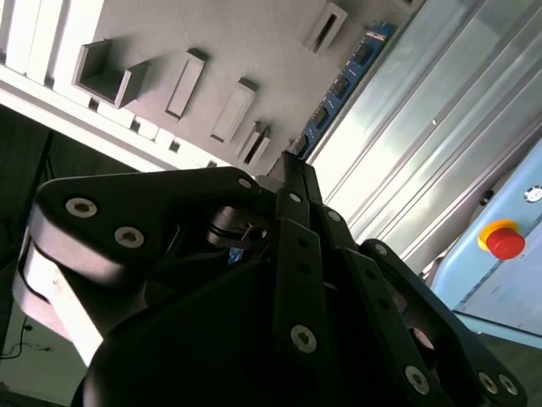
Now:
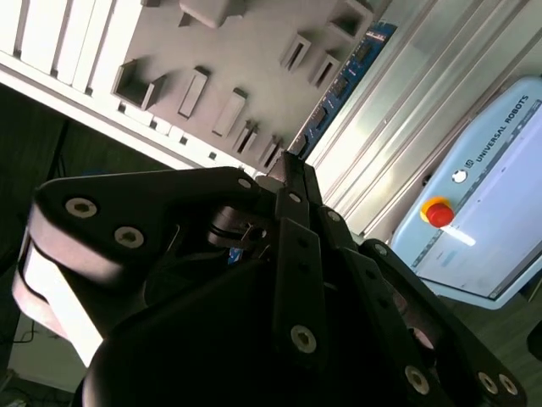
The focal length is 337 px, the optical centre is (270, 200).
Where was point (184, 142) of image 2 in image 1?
[175, 149]
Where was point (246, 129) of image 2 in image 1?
[255, 132]
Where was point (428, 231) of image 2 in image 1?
[485, 262]
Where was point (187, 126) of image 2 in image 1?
[179, 129]
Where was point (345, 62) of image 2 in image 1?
[388, 43]
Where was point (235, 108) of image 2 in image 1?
[241, 105]
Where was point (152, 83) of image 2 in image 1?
[128, 70]
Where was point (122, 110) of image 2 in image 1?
[94, 108]
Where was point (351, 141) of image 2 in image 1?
[389, 147]
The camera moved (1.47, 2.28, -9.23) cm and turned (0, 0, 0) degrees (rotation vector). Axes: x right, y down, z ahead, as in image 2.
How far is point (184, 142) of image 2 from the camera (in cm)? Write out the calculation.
Match in image 1: (175, 149)
Lens distortion: small
Corrected for the turn = (175, 149) rotated by (0, 0, 0) degrees = (175, 149)
Disparity in x = 175 - 184 = -9 px, too small to triangulate
Depth: about 42.1 cm
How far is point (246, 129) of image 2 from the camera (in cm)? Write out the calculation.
Match in image 1: (255, 132)
Lens distortion: small
Corrected for the turn = (255, 132) rotated by (0, 0, 0) degrees = (255, 132)
Disparity in x = 255 - 246 = 9 px, too small to triangulate
Depth: about 37.6 cm
